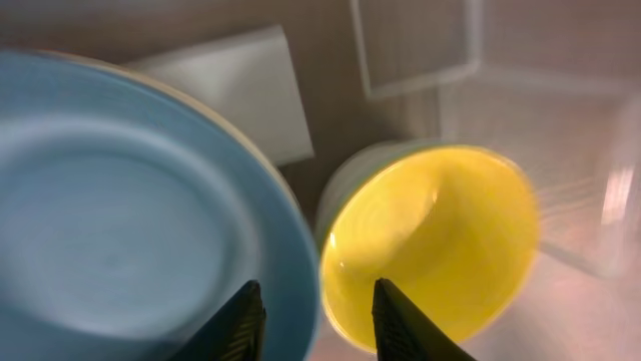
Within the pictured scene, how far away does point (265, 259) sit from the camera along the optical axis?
18.1cm

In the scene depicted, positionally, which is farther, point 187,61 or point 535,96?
point 535,96

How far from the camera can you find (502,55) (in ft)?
0.721

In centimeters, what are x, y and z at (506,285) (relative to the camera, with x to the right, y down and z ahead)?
(10.8, 6.1, 18.9)

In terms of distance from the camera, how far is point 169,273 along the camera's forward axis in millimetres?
190

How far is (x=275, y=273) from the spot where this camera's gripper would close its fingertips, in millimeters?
87

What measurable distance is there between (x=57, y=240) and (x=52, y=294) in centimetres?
3.5

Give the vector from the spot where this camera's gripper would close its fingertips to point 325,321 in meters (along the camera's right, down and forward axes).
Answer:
(0.003, 0.077, 0.162)

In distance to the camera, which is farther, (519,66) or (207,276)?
(519,66)

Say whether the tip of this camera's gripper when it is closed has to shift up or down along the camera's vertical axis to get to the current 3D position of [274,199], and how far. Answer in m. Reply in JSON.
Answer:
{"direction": "up", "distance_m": 0.025}

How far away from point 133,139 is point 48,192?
5.4cm

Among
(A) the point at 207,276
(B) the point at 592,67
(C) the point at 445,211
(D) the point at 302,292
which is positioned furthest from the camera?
(B) the point at 592,67

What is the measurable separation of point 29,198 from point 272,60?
143 mm

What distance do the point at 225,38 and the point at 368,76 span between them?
8.7 centimetres

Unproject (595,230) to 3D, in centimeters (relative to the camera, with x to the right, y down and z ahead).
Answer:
(24.9, 4.4, 29.3)

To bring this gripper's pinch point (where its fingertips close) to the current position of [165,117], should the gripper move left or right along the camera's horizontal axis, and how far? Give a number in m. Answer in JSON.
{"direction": "left", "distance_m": 0.067}

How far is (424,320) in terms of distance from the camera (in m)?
0.068

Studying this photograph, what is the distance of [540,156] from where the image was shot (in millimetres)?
253

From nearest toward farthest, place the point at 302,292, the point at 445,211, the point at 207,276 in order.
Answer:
the point at 302,292
the point at 207,276
the point at 445,211

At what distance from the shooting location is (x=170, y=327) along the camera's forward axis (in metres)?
0.199

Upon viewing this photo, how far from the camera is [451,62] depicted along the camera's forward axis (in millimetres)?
214

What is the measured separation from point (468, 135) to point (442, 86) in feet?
0.140

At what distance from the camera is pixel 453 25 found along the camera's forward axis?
0.206 m

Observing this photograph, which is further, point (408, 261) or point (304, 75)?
point (408, 261)

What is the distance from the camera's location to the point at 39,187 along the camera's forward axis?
15.7 centimetres

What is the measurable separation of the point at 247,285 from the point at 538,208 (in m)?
0.272

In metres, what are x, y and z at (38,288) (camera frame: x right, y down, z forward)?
(-0.156, 0.059, 0.177)
